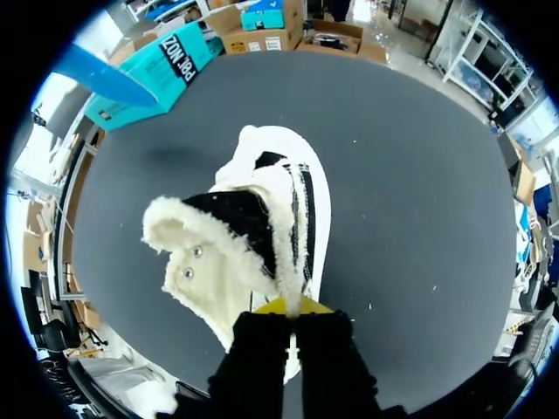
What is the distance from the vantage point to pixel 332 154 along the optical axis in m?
0.216

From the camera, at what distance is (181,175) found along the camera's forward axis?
0.744 feet

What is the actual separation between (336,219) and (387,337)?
0.160 m

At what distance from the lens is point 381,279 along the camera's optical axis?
0.603 feet

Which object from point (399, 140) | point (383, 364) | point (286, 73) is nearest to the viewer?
point (383, 364)

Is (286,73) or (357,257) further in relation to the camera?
(286,73)

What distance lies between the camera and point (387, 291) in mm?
180

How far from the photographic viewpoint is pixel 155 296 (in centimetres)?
19.6

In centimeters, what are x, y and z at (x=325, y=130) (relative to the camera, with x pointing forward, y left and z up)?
(22.4, -4.6, 12.6)

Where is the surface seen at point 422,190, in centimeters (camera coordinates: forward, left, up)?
(20.0, -17.8, 4.4)

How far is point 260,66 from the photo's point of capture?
0.891 ft

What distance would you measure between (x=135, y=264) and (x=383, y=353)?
376 millimetres

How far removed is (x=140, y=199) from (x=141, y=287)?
0.144 metres

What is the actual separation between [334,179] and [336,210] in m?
0.039

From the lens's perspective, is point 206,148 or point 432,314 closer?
point 432,314

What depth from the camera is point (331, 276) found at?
0.189 m

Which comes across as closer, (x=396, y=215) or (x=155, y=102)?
(x=396, y=215)

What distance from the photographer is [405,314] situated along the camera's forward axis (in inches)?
6.77

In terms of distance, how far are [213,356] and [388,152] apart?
360 millimetres

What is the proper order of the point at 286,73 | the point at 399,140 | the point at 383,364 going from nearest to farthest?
the point at 383,364, the point at 399,140, the point at 286,73

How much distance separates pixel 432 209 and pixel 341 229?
13.8 centimetres

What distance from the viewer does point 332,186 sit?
8.17 inches

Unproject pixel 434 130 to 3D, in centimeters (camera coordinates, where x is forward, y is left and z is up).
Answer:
(22.0, -25.5, 16.5)
